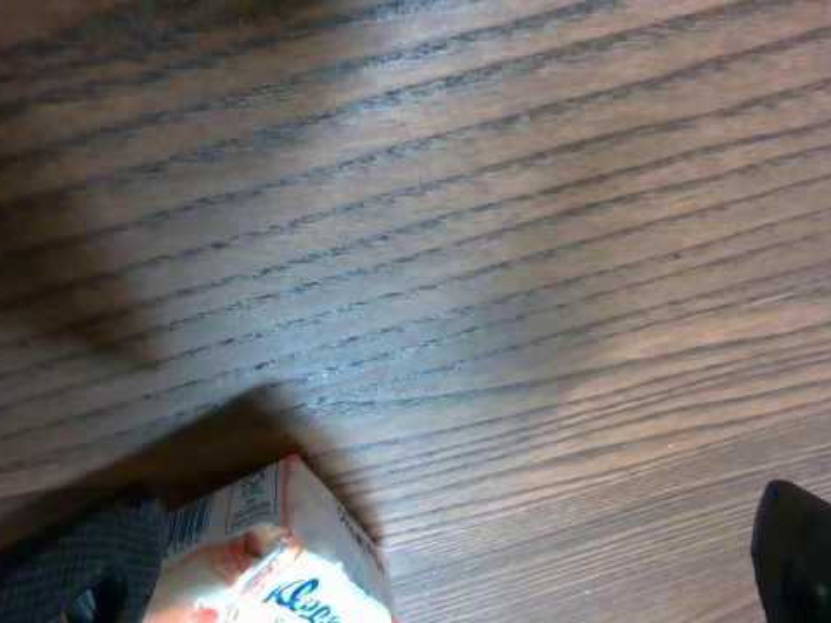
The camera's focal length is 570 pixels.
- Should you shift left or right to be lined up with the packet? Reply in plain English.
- With the gripper as reference, the packet sits to the left.
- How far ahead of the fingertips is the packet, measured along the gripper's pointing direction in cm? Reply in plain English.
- Ignoring sideways offset, the packet is ahead of the fingertips along the gripper's axis by 0.5 cm.
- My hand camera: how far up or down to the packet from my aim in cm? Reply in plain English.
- The vertical component of the packet's offset from the gripper axis, in the wrist image, is 1.9 cm down.
